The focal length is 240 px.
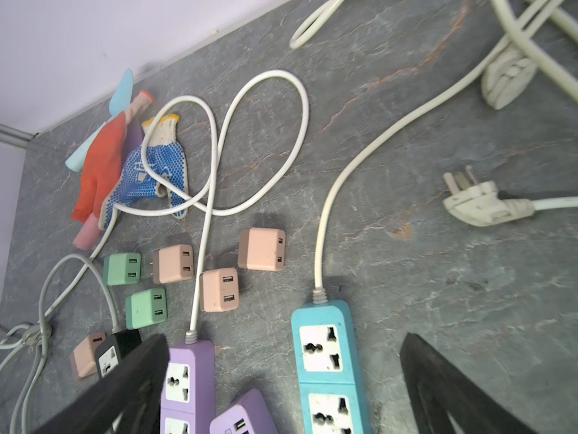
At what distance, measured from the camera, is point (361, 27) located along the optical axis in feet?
0.896

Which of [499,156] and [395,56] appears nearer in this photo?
[499,156]

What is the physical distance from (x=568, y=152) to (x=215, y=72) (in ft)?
1.295

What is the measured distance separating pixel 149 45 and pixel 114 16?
0.175ft

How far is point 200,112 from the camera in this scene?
0.354 metres

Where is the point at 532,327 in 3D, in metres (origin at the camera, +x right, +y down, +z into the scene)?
(0.178, 0.076, 0.185)

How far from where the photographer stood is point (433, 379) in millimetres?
77

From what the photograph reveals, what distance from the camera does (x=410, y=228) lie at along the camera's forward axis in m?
0.225

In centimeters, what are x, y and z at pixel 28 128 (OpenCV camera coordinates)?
(-64.8, -20.6, 58.4)

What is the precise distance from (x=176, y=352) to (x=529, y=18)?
17.35 inches

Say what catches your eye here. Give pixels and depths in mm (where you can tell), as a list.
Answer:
- teal strip (325, 361): 209 mm
- white cord plug (473, 203)

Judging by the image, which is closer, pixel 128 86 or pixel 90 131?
pixel 128 86

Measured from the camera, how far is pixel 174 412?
261 millimetres

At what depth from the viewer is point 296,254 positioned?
26.4 cm

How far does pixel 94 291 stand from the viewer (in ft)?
1.288

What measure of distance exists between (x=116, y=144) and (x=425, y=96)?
41.6 centimetres

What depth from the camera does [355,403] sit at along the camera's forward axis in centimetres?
19.6

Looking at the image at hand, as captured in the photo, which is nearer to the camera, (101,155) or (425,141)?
(425,141)
